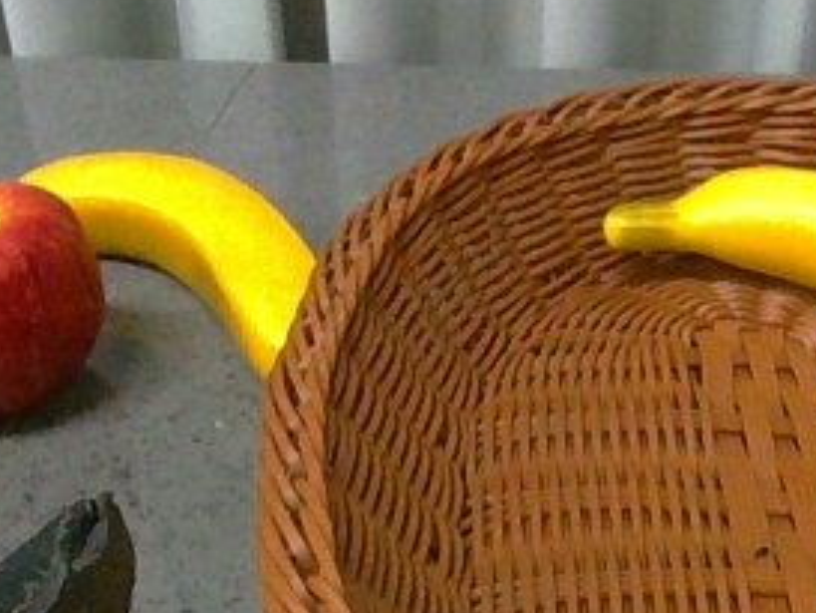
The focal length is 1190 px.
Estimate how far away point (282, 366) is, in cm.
28.0
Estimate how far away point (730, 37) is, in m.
0.65
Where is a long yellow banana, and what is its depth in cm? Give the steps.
Position in the image: (183, 216)
Edge pixels: (153, 265), (222, 171)
Size in the image = sqrt((222 - 153)^2 + (265 - 171)^2) = 117 px
Real size ≈ 4.2 cm
Depth = focal length * real size / size in the image = 1190 * 4.2 / 117 = 42.7 cm
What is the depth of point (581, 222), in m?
0.41
